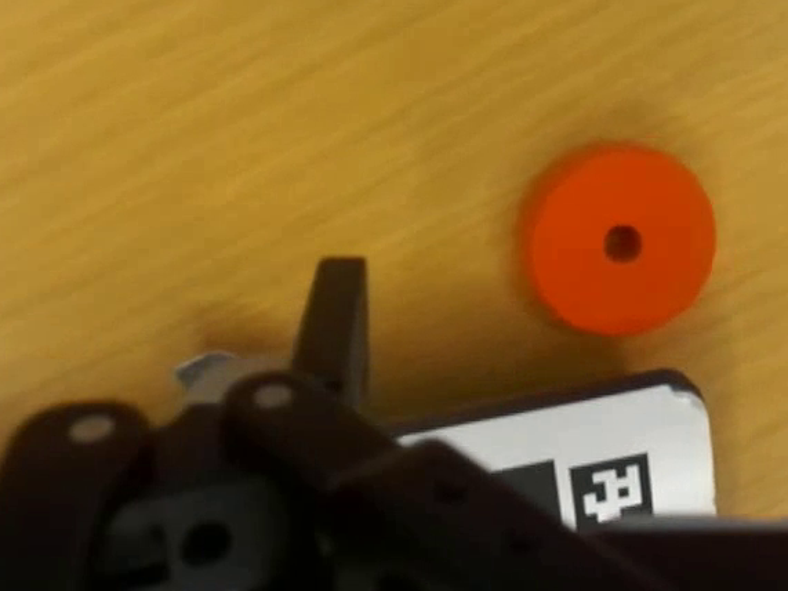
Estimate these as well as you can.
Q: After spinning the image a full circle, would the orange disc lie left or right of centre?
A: right
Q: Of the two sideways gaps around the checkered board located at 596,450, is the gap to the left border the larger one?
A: yes
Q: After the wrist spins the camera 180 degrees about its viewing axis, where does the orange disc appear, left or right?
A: left
